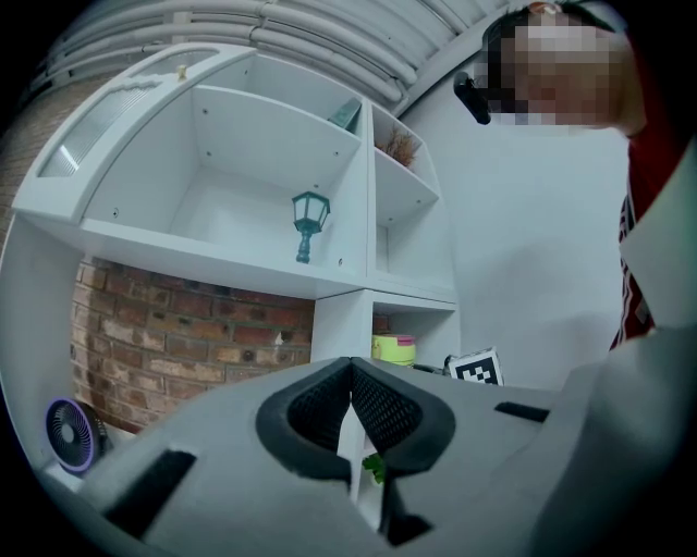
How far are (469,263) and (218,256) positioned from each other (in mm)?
698

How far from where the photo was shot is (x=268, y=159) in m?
0.342

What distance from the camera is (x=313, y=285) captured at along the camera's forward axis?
0.239 m

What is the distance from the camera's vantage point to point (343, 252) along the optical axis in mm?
283

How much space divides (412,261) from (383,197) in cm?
22.2

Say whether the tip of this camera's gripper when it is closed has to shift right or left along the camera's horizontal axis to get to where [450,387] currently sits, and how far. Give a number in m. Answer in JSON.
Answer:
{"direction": "right", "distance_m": 0.038}

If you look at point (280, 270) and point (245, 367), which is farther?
point (245, 367)

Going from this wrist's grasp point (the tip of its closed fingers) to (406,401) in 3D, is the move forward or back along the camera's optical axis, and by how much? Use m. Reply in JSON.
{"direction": "back", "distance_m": 0.055}

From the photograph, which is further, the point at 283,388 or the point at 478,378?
the point at 478,378

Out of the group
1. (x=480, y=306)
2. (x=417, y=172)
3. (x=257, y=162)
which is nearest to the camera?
(x=257, y=162)

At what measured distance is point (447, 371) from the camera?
8.58 inches

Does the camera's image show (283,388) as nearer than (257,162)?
Yes

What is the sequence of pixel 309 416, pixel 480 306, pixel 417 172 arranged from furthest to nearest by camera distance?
1. pixel 417 172
2. pixel 480 306
3. pixel 309 416

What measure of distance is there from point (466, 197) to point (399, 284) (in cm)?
60.7

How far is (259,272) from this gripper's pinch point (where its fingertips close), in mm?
151

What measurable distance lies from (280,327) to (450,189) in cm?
87.6

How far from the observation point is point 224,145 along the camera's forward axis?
0.917ft

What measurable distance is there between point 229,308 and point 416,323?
52.5 cm

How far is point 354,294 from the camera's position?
250mm

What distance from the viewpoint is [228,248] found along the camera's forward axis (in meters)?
0.149

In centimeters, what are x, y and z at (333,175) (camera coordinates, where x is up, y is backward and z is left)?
(27.4, -40.0, 3.9)

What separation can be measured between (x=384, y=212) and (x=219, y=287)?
56.8 cm

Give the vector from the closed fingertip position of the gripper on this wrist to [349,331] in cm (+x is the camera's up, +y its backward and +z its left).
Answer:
(-3.1, -13.9, 0.7)

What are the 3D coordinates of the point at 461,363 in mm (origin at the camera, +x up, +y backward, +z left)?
(-119, -183, -154)

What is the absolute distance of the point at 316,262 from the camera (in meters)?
0.383

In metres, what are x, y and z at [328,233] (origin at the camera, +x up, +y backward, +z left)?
(0.098, -0.357, 0.044)

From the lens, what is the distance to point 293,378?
7.6 centimetres
